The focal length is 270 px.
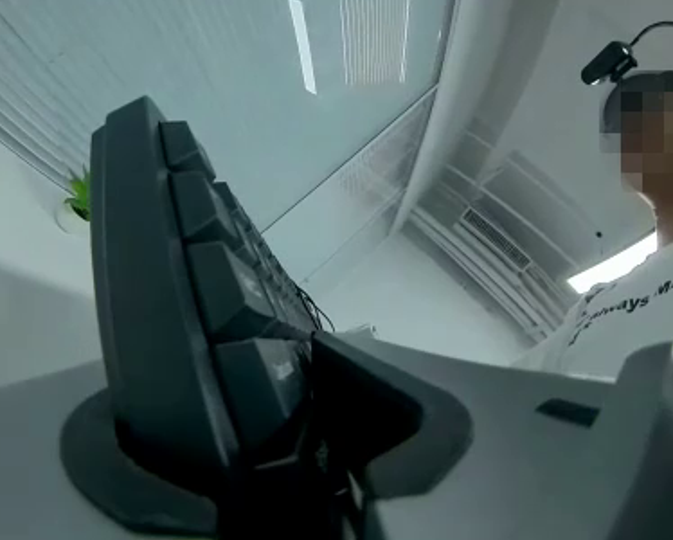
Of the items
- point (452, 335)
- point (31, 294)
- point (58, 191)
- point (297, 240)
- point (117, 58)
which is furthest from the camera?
point (452, 335)

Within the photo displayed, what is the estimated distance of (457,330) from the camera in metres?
3.044

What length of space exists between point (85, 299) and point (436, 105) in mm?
1673

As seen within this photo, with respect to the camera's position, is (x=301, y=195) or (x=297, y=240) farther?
(x=297, y=240)

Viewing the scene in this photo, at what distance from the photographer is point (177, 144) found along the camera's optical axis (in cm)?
7.5

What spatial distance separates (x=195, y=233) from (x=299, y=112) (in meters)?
0.802

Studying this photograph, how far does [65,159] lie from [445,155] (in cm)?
254.4

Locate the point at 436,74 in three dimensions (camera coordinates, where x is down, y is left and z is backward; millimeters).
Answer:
(-917, -553, -1140)

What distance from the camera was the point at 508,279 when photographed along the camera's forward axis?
286.9 centimetres

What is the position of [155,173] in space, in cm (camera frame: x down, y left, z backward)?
(-2.6, 5.2, -6.3)

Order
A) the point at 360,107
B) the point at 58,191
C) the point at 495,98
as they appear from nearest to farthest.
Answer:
the point at 58,191
the point at 360,107
the point at 495,98

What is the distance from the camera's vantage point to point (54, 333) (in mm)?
228

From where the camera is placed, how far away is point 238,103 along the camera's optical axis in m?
0.541

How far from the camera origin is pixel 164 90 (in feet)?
1.258

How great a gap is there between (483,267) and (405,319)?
98.0 cm

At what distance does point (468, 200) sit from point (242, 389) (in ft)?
11.023

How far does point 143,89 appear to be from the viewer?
1.140 ft

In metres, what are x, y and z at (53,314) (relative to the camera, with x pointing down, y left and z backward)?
(0.083, 0.350, -0.236)

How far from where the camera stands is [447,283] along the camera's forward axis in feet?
10.320

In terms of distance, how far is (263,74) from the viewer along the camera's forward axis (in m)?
0.527

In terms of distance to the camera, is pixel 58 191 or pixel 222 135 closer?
pixel 58 191

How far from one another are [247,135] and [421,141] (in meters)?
1.286

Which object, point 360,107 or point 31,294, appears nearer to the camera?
point 31,294
